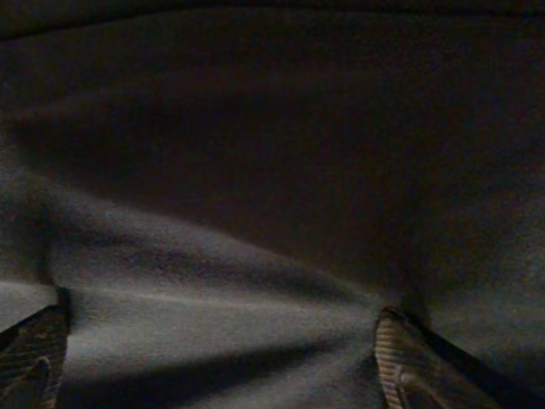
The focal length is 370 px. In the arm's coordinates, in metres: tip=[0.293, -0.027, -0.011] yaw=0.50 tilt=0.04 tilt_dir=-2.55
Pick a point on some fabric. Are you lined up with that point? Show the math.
Fabric: pixel (263, 170)
Going straight down, the gripper lands at: (221, 325)
Error right in the picture ~ 0.008 m
Error up in the picture ~ 0.044 m
Picture right, in the arm's axes = (cos(yaw), sin(yaw)) = (cos(0.50), sin(0.50)) = (0.878, 0.479)
Picture up, in the arm's axes = (-sin(yaw), cos(yaw)) = (-0.479, 0.878)
Move = error right * picture right + error up * picture up = 0.008 * (0.878, 0.479) + 0.044 * (-0.479, 0.878) = (-0.014, 0.042) m
Target = tip + move = (0.293, -0.027) + (-0.014, 0.042) = (0.279, 0.015) m
Distance to move = sqrt((-0.014)**2 + 0.042**2) = 0.044 m
Lined up (within 0.02 m)? 0.044 >= 0.02, so no
